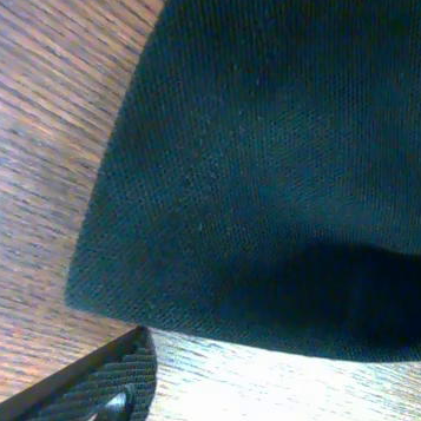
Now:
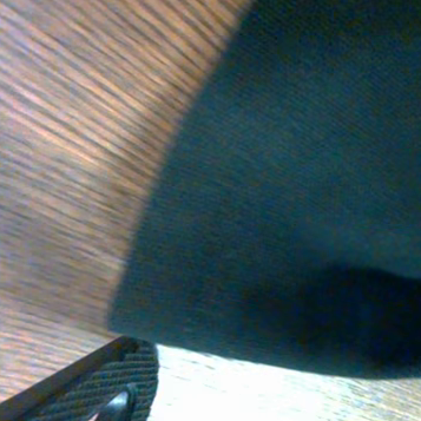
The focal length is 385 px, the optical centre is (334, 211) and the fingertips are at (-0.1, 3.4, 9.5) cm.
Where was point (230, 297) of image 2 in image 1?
[200, 272]
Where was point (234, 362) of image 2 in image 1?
[208, 343]
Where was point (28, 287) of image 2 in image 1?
out of view
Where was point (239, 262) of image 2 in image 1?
[210, 235]
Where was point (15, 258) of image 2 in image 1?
out of view
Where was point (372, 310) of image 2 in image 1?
[364, 289]
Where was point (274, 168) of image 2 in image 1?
[239, 131]
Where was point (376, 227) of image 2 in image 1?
[363, 196]
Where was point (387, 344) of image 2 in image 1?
[380, 325]
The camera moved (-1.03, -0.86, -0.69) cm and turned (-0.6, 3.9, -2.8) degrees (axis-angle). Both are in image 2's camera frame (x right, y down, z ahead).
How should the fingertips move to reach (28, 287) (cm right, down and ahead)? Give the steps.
Same point in image 1: out of view, so can't triangulate
Estimated depth ≈ 8.1 cm
Right of the camera ≈ -6.6 cm
Down from the camera ≈ 1.6 cm
From the fingertips = (right, down, depth) − fingertips = (-6.6, 1.6, 8.1) − (-0.1, 3.4, 9.5) = (-6.5, -1.8, -1.4) cm
Would the fingertips close on that exact spot? no
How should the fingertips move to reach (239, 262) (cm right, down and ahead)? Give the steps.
Same point in image 1: (210, 235)
Lens distortion: small
With the camera's turn undone = (210, 235) rotated by (0.6, -3.9, 2.8) degrees = (180, 225)
Disparity in x = 180 − 239 = -59 px
Pixels from centre = 180 − 334 = -154 px
Depth = (focal length × move right − pixels from centre × move ahead) / disparity = (385 × (-1.03) − (-154) × (-0.69)) / (-59) = (-396.55 − 106.26) / (-59) = -502.81 / (-59) = 8.5 cm
Right of the camera = (x − centre x) × depth / focal length = (239 − 334) × 8.5 / 385 = -2.1 cm
Down from the camera = (y − centre y) × depth / focal length = (262 − 211) × 8.5 / 385 = 1.1 cm
From the fingertips = (right, down, depth) − fingertips = (-2.1, 1.1, 8.5) − (-0.1, 3.4, 9.5) = (-2.0, -2.3, -1.0) cm
Would the fingertips close on that exact spot? no
